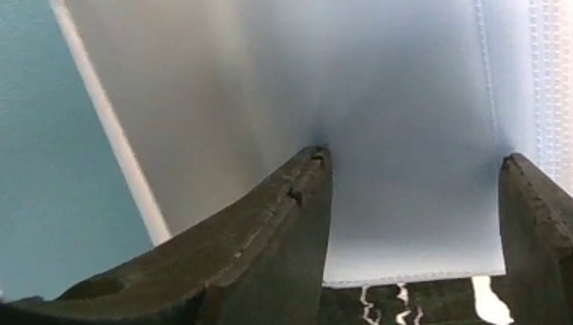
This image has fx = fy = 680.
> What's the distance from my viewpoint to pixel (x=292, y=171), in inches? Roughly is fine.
5
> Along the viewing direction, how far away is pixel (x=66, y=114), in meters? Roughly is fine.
0.16
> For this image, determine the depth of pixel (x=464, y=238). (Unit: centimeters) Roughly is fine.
16
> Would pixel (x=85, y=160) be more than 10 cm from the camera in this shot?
yes
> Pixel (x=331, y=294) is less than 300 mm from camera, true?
yes
